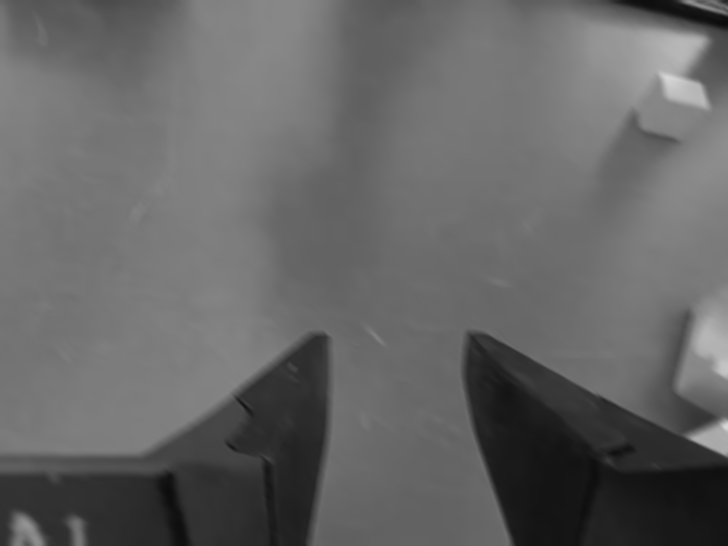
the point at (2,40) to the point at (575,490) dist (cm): 39.0
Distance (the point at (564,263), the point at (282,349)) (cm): 16.7
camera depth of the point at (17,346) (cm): 20.5
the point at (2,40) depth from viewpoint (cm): 30.1
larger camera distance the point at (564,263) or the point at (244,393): point at (564,263)
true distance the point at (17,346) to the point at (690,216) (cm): 38.6
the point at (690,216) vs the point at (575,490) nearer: point at (575,490)
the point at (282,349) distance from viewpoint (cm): 22.6
